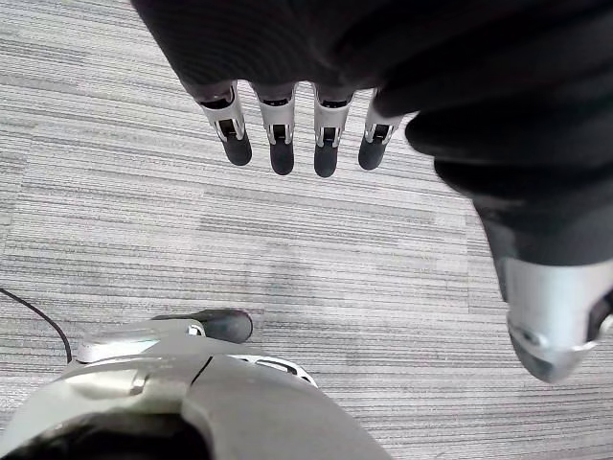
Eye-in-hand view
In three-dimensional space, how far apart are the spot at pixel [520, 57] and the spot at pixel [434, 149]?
2.8 cm
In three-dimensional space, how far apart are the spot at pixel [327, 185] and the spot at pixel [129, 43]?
48.6 cm
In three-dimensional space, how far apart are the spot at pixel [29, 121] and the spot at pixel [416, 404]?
92.7 cm
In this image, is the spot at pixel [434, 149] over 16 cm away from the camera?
no
